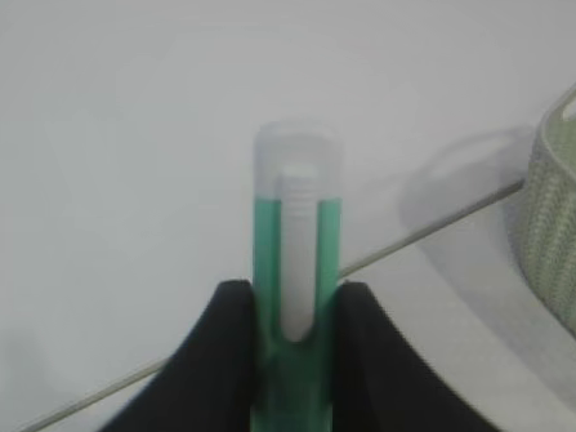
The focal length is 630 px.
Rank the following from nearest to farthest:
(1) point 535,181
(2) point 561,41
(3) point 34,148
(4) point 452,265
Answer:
(1) point 535,181 → (4) point 452,265 → (3) point 34,148 → (2) point 561,41

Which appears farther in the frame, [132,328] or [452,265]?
[452,265]

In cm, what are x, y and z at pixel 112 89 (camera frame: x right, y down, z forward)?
(-12.5, -9.0, 44.6)

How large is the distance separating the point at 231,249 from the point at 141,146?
104 millimetres

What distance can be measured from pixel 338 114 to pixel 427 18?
0.15m

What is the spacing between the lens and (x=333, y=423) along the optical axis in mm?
117

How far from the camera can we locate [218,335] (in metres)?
0.10

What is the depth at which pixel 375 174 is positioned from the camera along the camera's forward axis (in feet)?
1.31

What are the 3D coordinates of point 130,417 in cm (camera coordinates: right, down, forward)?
(-1.9, 2.4, 7.7)

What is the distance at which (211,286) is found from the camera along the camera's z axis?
0.34 m

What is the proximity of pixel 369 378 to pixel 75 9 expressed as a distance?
503 millimetres

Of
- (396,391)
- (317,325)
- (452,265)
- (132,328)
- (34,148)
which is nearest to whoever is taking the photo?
(396,391)

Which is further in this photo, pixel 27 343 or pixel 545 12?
pixel 545 12

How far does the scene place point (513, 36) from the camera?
0.51m

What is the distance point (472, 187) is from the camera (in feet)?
1.30

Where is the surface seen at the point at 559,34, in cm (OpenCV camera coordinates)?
(22.3, -14.9, 51.5)

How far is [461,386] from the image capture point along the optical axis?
0.31 m

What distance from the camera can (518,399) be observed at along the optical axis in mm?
305

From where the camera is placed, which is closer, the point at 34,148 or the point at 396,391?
the point at 396,391

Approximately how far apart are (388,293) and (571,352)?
3.60 inches

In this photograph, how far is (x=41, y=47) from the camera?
47.7cm

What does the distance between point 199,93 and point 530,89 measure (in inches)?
9.55

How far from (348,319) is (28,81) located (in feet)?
1.35
